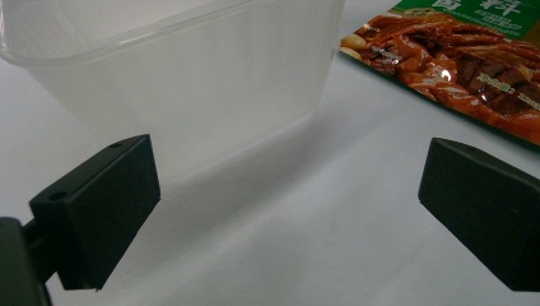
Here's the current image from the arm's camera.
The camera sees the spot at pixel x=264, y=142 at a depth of 7.0 in.
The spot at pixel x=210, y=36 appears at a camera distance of 4.0 in.
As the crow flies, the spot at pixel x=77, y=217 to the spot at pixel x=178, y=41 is 2.7 in.
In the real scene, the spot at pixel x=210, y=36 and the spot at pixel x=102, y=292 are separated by 4.9 in, point to point.
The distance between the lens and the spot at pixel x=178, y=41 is 3.8 in.
